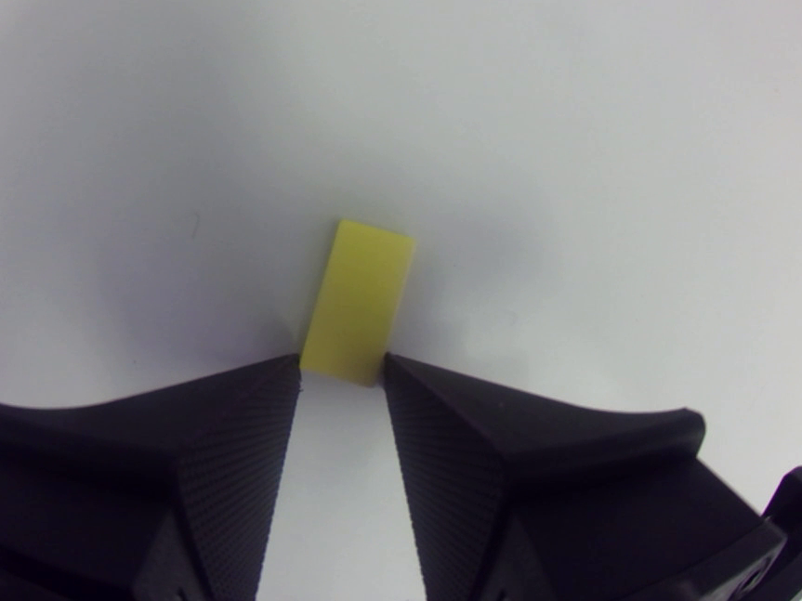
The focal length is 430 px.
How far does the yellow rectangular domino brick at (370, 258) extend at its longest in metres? 0.044 metres
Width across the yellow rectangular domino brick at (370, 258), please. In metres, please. 0.022 metres
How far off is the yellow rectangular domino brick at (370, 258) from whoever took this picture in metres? 0.117 metres
